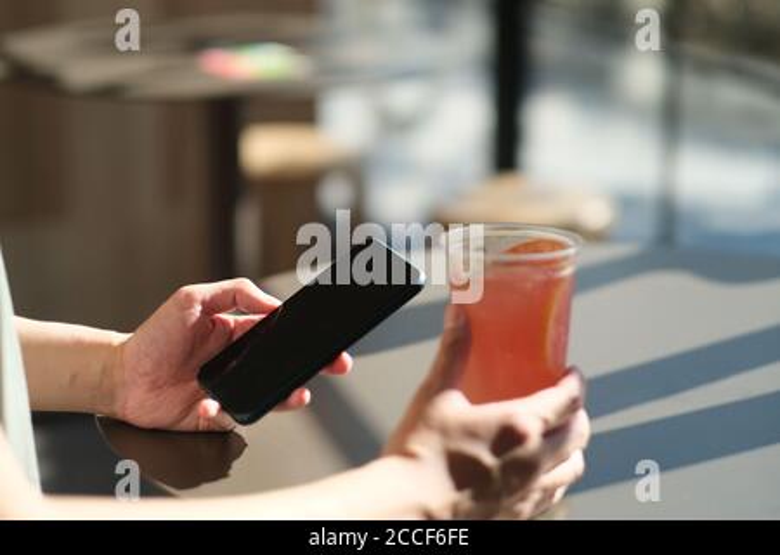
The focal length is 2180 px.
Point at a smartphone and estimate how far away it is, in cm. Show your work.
Position in the image: (309, 330)
Opposite edges: (215, 399), (404, 259)
Apparent span = √((404 - 215)² + (399 - 259)²) = 235 px
Real span ≈ 13.8 cm
Depth = focal length · real span / apparent span = 2180 · 13.8 / 235 = 128.0 cm
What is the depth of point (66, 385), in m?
1.34
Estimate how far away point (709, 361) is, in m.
1.42
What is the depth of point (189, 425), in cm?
131.1
